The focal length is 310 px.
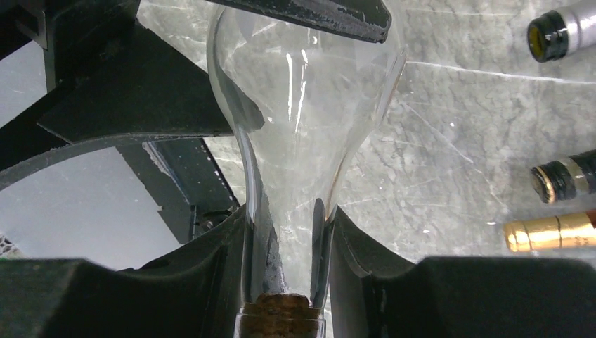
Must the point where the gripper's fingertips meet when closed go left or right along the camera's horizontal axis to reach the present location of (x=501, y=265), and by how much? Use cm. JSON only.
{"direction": "right", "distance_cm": 2.7}

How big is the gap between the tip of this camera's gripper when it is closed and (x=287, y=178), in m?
0.047

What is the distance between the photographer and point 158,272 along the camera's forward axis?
6.0 cm

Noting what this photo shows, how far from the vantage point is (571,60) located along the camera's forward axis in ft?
0.748

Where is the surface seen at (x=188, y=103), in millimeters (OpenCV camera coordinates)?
(-57, -31, 150)

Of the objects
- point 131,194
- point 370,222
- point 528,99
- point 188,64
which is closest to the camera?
point 188,64

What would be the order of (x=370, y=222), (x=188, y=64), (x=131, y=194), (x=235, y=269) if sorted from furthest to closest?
(x=131, y=194)
(x=370, y=222)
(x=188, y=64)
(x=235, y=269)

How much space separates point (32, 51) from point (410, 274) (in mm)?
432

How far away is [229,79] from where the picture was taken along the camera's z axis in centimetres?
10.8

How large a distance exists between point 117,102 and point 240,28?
0.227 feet

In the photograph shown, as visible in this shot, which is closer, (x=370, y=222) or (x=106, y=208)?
(x=370, y=222)

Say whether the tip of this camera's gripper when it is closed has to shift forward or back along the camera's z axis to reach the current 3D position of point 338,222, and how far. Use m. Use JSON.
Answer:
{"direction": "back", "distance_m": 0.041}

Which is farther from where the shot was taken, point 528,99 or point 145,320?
point 528,99

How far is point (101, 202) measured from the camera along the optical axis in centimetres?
43.9

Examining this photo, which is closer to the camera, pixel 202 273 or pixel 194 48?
pixel 202 273

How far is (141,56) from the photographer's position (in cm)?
14.6

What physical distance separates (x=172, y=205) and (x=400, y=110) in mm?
312

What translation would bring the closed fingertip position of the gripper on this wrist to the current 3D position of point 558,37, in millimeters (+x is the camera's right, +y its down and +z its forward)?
(151, -93, 23)

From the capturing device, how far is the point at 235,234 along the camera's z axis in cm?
9.7

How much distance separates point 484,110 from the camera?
0.857ft

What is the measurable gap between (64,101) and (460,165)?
0.304 meters

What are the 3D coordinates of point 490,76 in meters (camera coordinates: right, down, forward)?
(0.152, -0.074, 0.246)

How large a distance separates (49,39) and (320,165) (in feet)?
0.336

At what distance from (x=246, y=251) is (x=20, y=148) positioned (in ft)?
0.300

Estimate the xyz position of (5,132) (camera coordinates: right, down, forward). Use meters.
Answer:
(-0.109, -0.013, 0.110)

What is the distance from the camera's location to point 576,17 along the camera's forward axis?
0.167 meters

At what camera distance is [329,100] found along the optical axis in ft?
0.348
